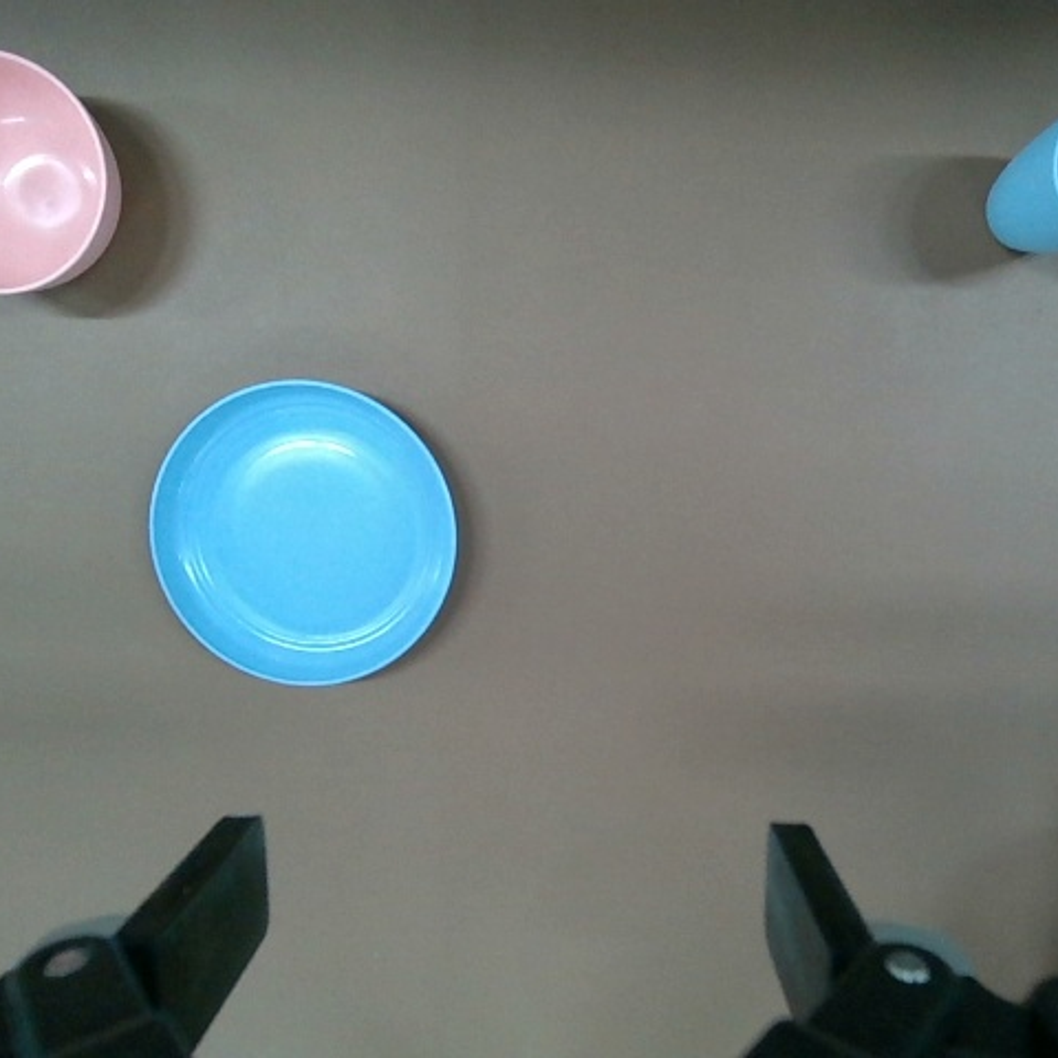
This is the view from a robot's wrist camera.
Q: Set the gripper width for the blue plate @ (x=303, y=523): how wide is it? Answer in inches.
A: Close to 7.8 in.
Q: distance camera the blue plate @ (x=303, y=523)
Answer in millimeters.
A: 566 mm or so.
